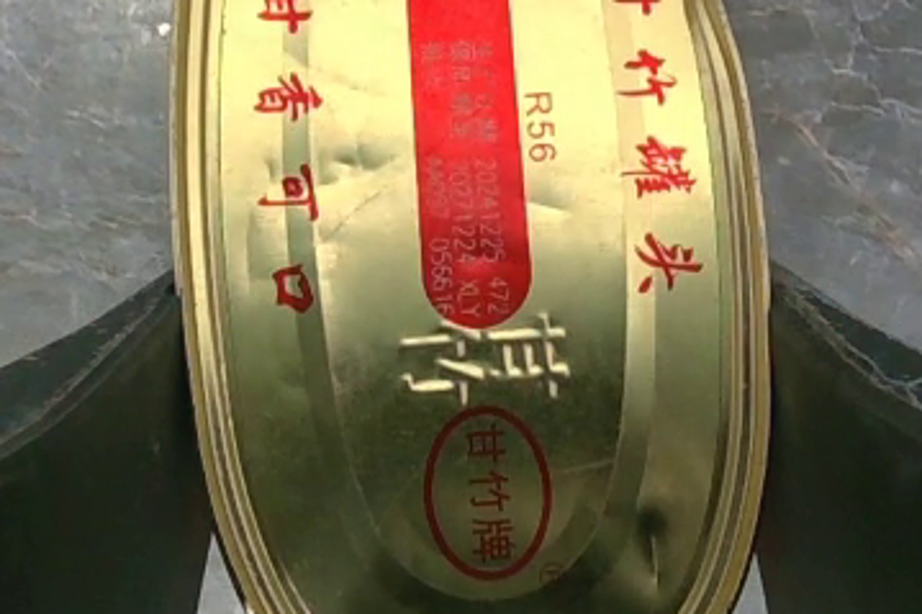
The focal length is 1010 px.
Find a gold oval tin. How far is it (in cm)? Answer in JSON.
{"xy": [473, 242], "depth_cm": 12.5}
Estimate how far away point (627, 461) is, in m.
0.116
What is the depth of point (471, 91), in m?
0.130
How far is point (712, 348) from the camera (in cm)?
11.8
